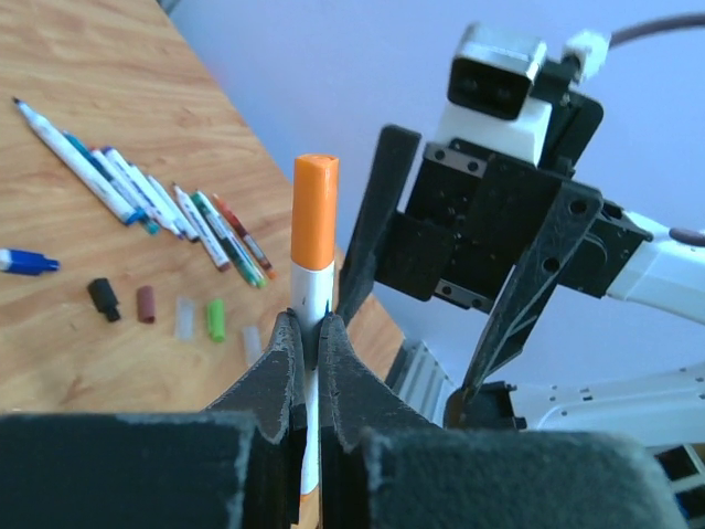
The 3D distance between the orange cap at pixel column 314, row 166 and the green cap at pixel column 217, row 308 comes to 34 cm.
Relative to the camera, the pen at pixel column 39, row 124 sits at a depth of 40 cm.
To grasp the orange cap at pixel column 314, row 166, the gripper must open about 1 cm.
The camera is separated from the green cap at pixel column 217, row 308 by 44 cm.
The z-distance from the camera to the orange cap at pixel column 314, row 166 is 12 cm.
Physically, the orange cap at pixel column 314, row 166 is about 3 cm in length.
